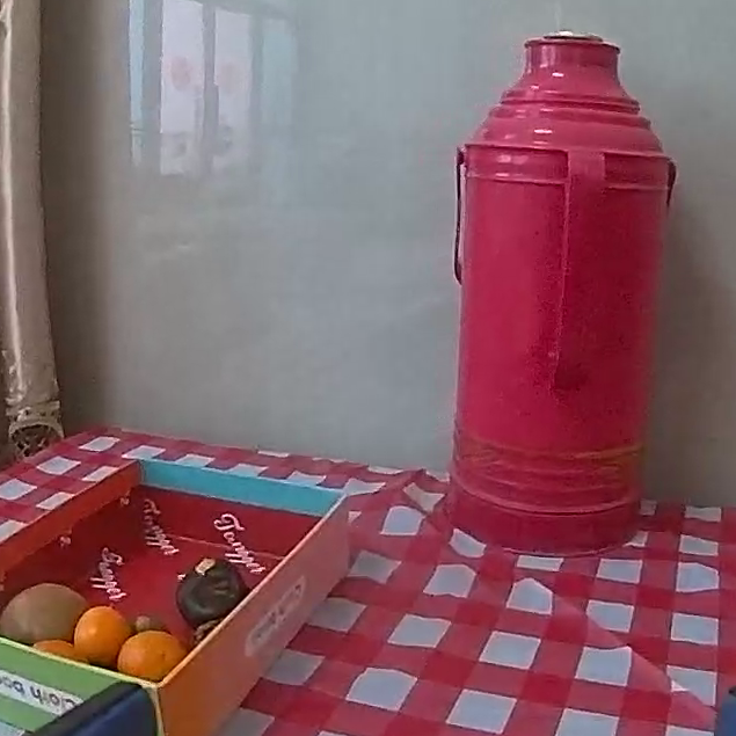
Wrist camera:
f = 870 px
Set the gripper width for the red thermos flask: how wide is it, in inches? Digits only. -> 5.3
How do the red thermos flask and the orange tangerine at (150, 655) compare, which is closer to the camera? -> orange tangerine
